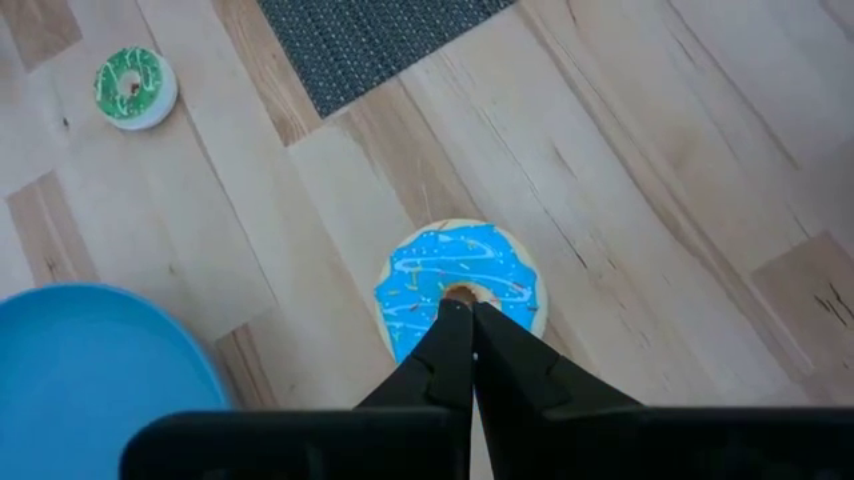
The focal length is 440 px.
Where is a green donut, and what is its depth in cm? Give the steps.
Pixel: (128, 80)
Edges: (101, 110), (155, 56)
Span in the image = √((155 − 101)² + (110 − 56)²) = 76 px
Physical span ≈ 4.5 cm
Depth = focal length × physical span / span in the image = 440 × 4.5 / 76 = 26.1 cm
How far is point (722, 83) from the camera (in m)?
0.227
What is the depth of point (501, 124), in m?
0.240
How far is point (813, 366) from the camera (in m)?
0.203
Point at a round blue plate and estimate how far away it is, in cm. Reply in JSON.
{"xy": [104, 368], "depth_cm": 24.1}
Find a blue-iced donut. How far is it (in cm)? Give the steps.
Pixel: (458, 254)
Edges: (377, 299), (535, 269)
Span in the image = √((535 − 377)² + (299 − 269)²) = 161 px
Physical span ≈ 7.5 cm
Depth = focal length × physical span / span in the image = 440 × 7.5 / 161 = 20.5 cm
